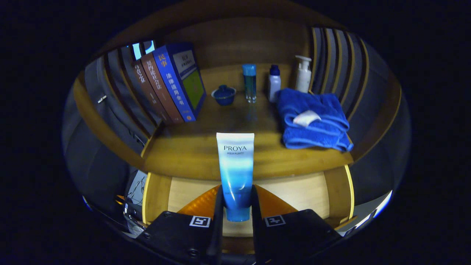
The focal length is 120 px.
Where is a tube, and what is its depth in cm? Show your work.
Location: (234, 142)
Edge pixels: (220, 177), (252, 177)
Size in pixels = 252 - 220 = 32 px
True size ≈ 3.6 cm
Depth = focal length · true size / size in pixels = 120 · 3.6 / 32 = 13.5 cm
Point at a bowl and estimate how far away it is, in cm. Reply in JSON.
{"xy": [223, 94], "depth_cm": 34.7}
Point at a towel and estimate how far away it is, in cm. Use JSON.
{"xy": [324, 134], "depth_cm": 19.7}
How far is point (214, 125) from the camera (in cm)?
32.4
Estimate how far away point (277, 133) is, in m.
0.28
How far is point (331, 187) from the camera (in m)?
0.23
